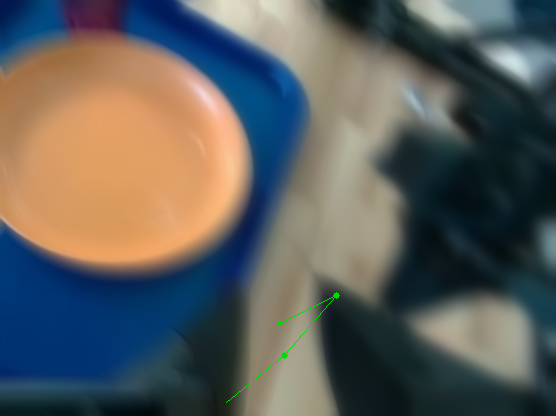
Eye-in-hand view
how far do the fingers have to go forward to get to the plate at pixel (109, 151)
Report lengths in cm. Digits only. 30.9
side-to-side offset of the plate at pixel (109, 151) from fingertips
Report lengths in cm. left by 15.0
